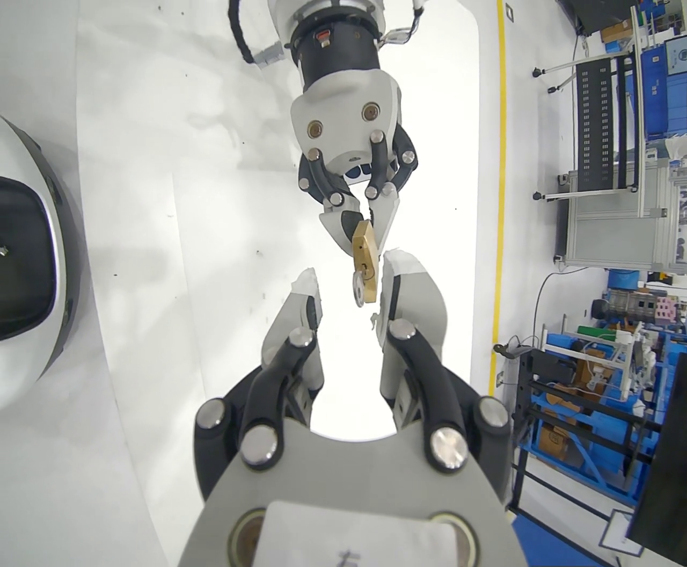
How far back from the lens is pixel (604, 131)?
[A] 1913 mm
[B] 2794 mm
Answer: [A]
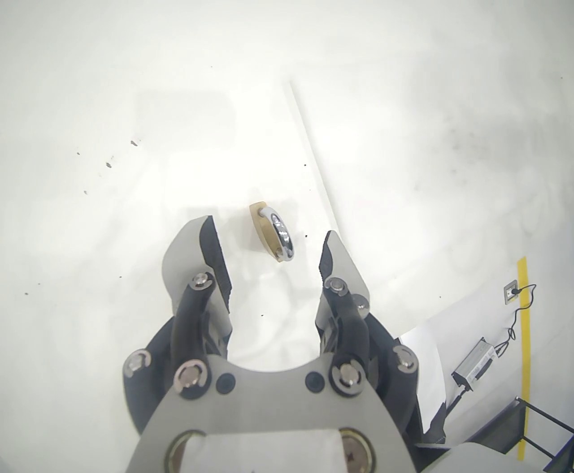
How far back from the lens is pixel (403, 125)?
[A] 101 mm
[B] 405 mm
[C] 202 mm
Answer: [C]
